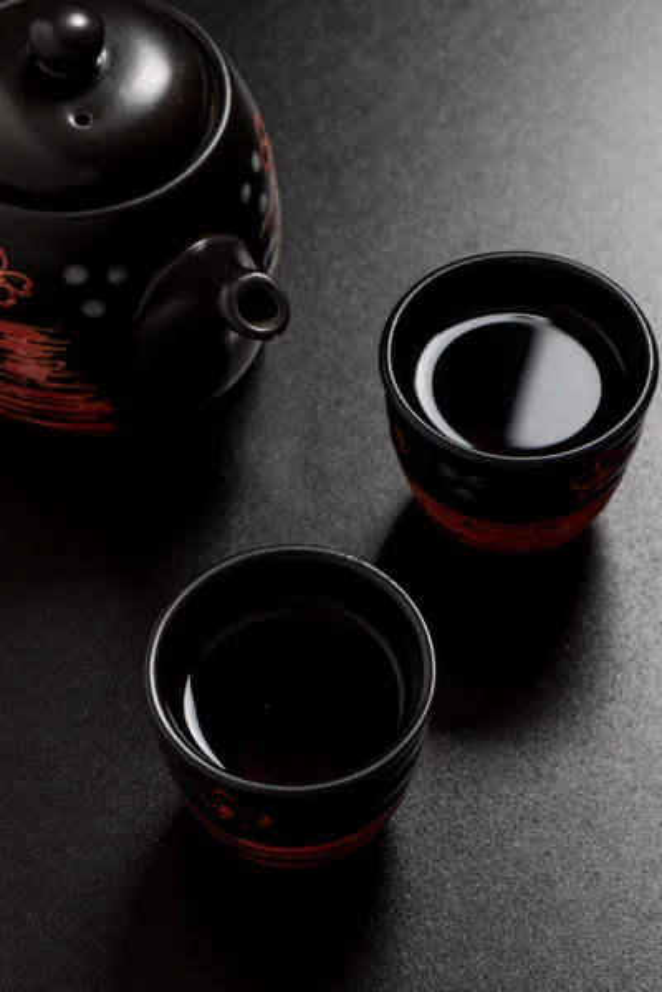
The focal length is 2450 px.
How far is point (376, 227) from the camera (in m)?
0.74
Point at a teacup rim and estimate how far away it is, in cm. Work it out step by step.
Position in the image: (268, 786)
Endpoints: (146, 690), (434, 653)
Apparent size = sqrt((434 - 146)^2 + (690 - 653)^2) = 290 px
Actual size ≈ 6.6 cm
Distance = focal length * actual size / apparent size = 2450 * 6.6 / 290 = 55.8 cm
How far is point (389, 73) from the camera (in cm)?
79.1
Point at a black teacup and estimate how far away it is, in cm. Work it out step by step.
Position in the image: (290, 700)
Endpoints: (287, 548), (297, 865)
Apparent size = sqrt((297 - 287)^2 + (865 - 548)^2) = 317 px
Actual size ≈ 7.7 cm
Distance = focal length * actual size / apparent size = 2450 * 7.7 / 317 = 59.5 cm
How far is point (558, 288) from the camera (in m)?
0.65
